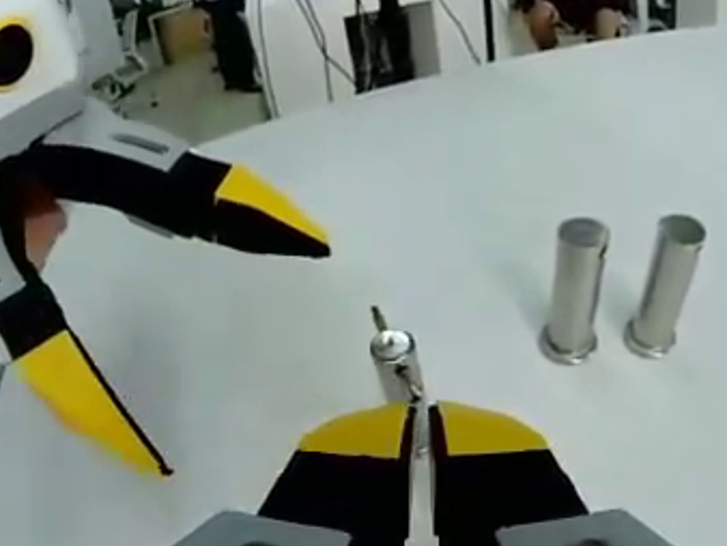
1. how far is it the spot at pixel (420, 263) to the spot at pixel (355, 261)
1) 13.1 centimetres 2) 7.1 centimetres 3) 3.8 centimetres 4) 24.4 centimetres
3
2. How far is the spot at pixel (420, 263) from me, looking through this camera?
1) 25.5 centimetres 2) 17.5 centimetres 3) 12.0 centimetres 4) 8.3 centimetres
1
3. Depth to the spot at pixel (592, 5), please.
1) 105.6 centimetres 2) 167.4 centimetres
2
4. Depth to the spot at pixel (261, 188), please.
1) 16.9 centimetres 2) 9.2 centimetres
1
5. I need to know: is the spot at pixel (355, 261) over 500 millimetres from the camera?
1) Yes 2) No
2
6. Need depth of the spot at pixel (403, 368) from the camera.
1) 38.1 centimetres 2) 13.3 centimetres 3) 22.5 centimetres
2
